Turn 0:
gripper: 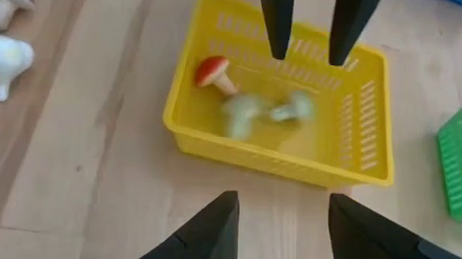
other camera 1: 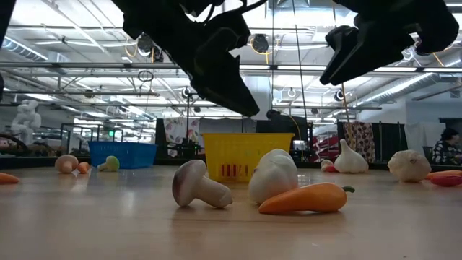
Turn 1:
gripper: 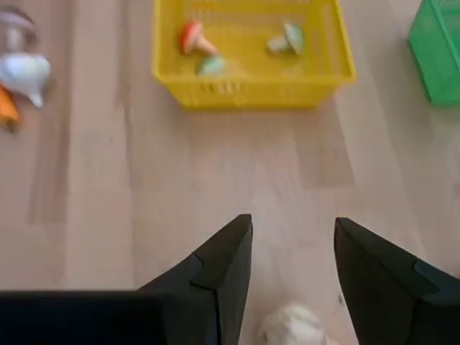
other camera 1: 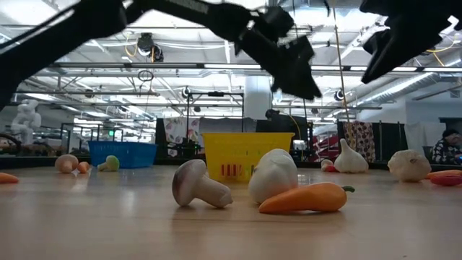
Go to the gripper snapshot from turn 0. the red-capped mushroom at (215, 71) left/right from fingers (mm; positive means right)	-39
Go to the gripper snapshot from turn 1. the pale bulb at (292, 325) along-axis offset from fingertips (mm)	54
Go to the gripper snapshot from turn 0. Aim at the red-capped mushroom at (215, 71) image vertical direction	up
